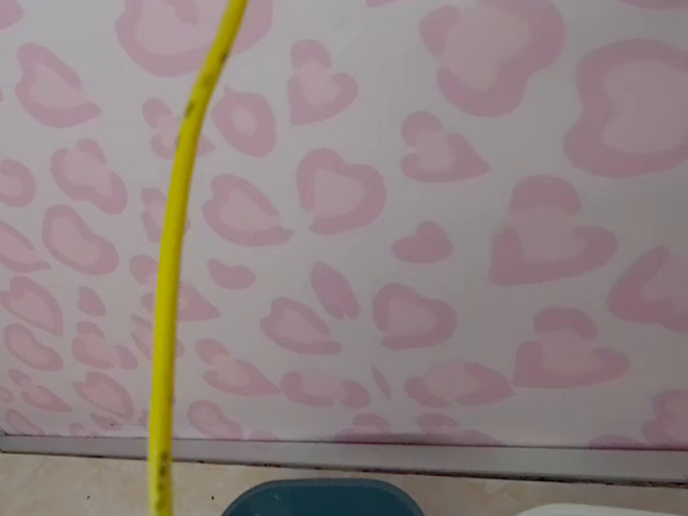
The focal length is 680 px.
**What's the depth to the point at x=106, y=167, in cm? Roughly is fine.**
~46 cm

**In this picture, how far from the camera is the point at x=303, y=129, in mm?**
~411 mm

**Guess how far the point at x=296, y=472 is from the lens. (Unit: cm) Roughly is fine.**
~61 cm

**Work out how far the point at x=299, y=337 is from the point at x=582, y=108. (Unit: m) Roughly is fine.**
~0.26 m

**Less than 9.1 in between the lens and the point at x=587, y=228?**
No

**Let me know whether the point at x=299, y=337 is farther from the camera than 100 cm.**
No

